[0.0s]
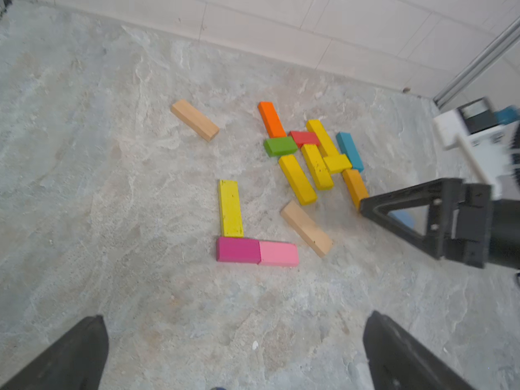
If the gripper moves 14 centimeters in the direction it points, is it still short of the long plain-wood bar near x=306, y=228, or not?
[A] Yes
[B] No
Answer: [A]
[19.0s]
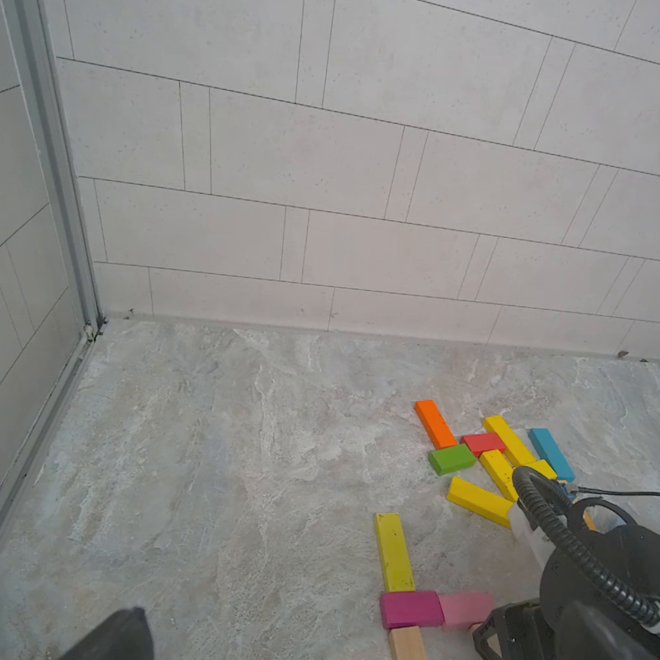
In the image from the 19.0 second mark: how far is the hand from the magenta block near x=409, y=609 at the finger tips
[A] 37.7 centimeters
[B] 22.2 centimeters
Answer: [A]
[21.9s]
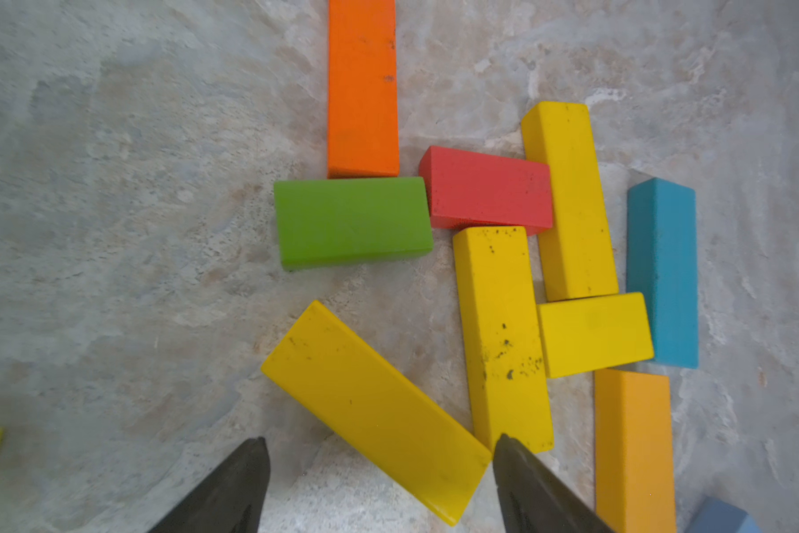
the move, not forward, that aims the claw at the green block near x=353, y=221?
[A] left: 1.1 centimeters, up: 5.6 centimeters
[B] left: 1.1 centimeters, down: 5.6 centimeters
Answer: [A]
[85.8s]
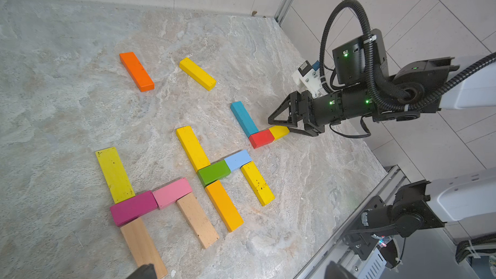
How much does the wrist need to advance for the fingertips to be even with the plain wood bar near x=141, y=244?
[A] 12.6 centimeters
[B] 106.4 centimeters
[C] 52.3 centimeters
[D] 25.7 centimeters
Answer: [A]
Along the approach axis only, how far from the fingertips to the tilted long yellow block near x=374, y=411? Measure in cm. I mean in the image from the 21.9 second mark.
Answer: 1.1 centimeters
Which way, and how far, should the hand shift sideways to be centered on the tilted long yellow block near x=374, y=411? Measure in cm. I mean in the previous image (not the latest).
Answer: left: 0.3 centimeters
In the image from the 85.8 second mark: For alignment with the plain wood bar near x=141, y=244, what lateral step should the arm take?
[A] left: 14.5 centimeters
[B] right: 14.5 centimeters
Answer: [A]
